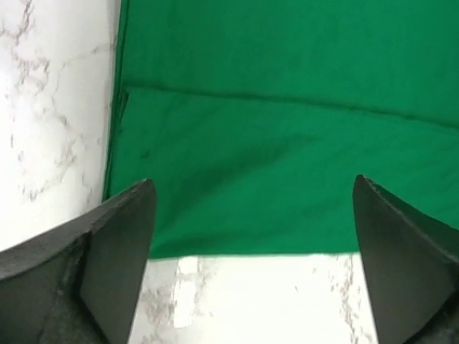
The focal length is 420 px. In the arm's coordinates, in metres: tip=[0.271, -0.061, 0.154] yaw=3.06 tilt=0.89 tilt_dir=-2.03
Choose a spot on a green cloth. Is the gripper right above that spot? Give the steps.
Green cloth: at (323, 31)
Going straight down, the gripper lands at: (166, 151)
Offset right in the picture ≈ 0.120 m
Offset up in the picture ≈ 0.084 m
Picture right, in the arm's axes = (cos(yaw), sin(yaw)) = (cos(3.06), sin(3.06)) = (-0.997, 0.082)
Picture up, in the arm's axes = (-sin(yaw), cos(yaw)) = (-0.082, -0.997)
Move = offset right * picture right + offset up * picture up = 0.120 * (-0.997, 0.082) + 0.084 * (-0.082, -0.997) = (-0.127, -0.074) m
Target = tip + move = (0.271, -0.061) + (-0.127, -0.074) = (0.144, -0.135) m
Length of the move = sqrt((-0.127)^2 + (-0.074)^2) = 0.147 m
Lined up (within 0.02 m)? 0.147 >= 0.02, so no
